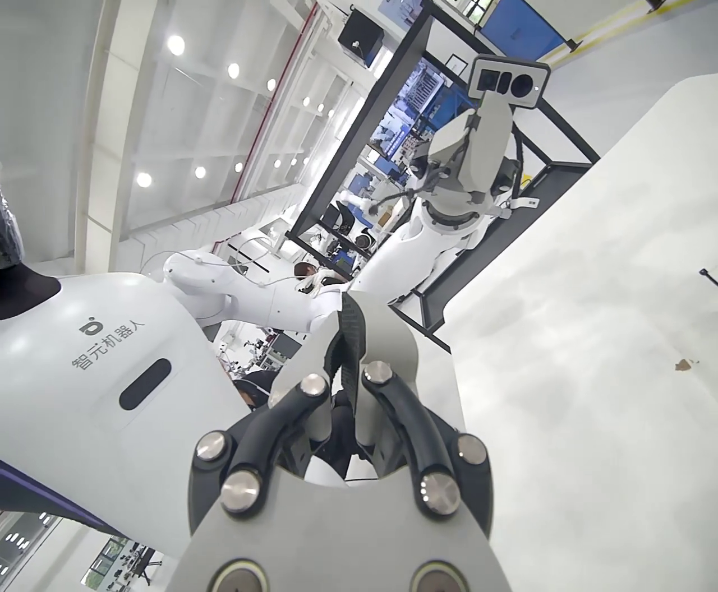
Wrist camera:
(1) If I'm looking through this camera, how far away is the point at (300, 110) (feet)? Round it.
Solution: It's roughly 15ft from the lens.
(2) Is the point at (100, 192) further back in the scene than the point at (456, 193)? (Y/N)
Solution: Y.
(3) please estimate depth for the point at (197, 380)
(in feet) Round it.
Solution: 1ft or so.
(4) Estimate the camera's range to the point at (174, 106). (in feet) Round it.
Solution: Approximately 9ft.
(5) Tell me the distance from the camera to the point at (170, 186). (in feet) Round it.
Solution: 12ft, roughly.
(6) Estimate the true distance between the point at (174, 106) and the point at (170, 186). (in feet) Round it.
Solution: Around 4ft.
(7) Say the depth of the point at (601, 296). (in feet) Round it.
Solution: It's roughly 1ft from the lens.
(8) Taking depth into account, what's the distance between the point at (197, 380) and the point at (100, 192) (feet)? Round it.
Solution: About 11ft.
